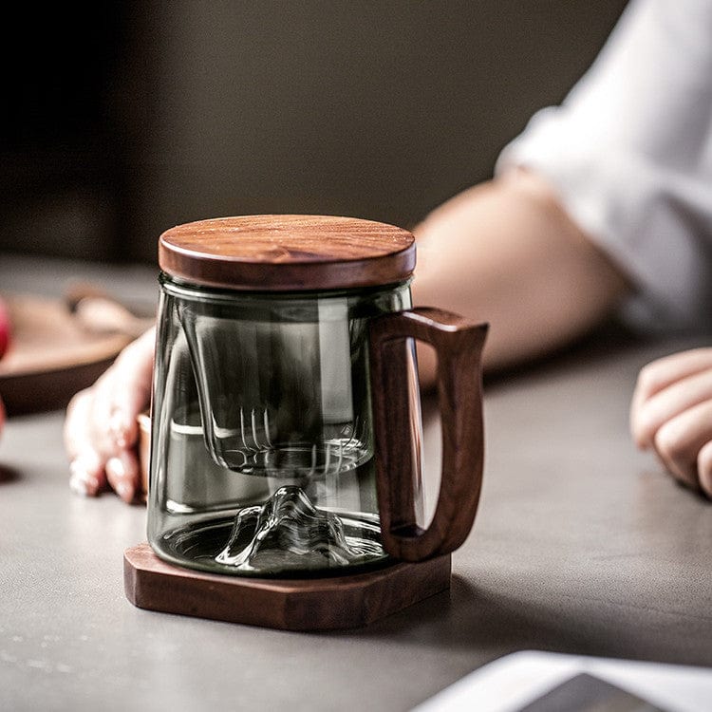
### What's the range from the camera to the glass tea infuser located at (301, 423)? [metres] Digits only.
0.642

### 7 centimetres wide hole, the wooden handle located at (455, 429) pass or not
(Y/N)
Y

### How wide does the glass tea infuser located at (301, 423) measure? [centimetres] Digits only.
11.4

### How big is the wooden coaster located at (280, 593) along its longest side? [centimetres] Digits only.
11.4

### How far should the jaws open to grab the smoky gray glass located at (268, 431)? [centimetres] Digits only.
9.3

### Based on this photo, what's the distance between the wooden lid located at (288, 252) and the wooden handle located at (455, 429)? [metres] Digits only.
0.082

